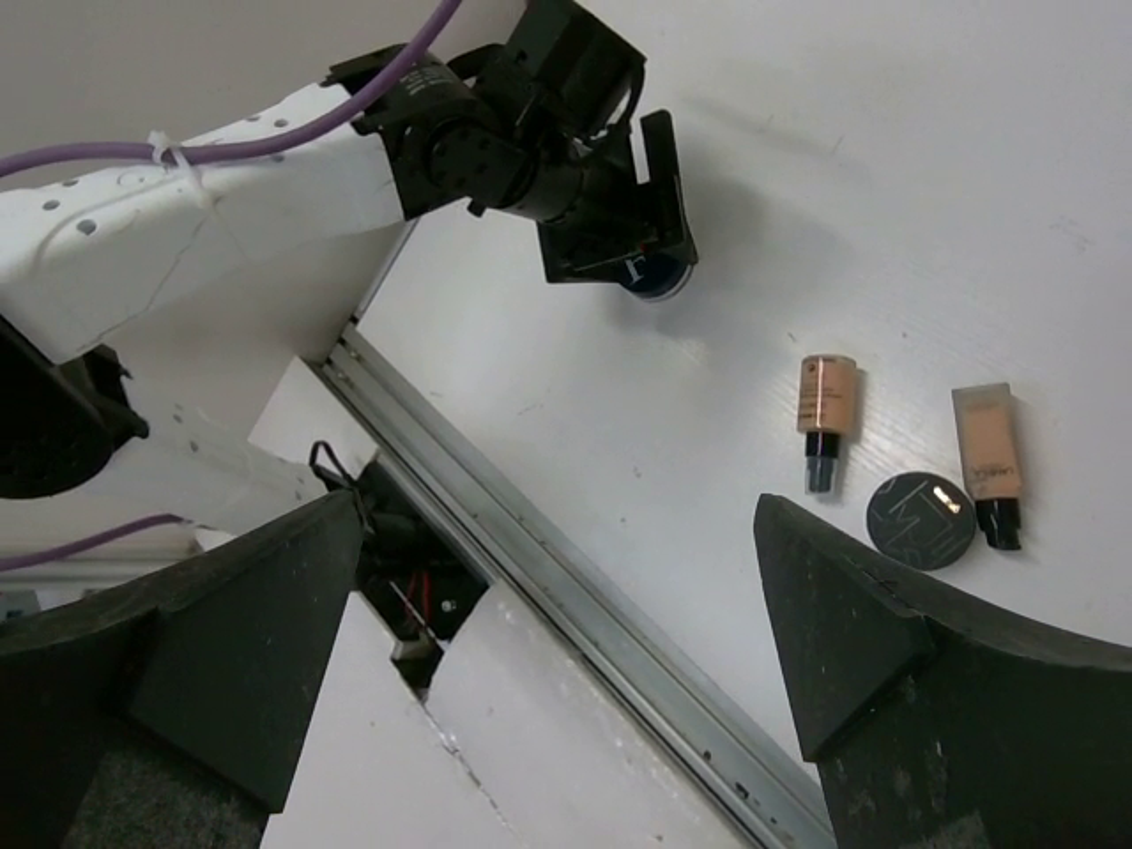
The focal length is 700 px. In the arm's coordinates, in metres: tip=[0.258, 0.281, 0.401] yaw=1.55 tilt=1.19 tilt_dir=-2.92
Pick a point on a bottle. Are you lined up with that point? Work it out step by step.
Bottle: at (826, 393)
Spot straight below the gripper: (874, 567)
Offset right in the image ≈ -0.013 m
Offset up in the image ≈ 0.114 m
Image right, in the arm's axes = (cos(yaw), sin(yaw)) = (cos(1.55), sin(1.55)) = (0.021, 1.000)
Image up, in the arm's axes = (-sin(yaw), cos(yaw)) = (-1.000, 0.021)
Move = offset right × image right + offset up × image up = -0.013 × (0.021, 1.000) + 0.114 × (-1.000, 0.021) = (-0.114, -0.011) m
Target = tip + move = (0.258, 0.281) + (-0.114, -0.011) = (0.144, 0.270) m
Distance to move = √((-0.114)² + (-0.011)²) = 0.115 m
Lined up (within 0.02 m)? 0.115 ≥ 0.02, so no
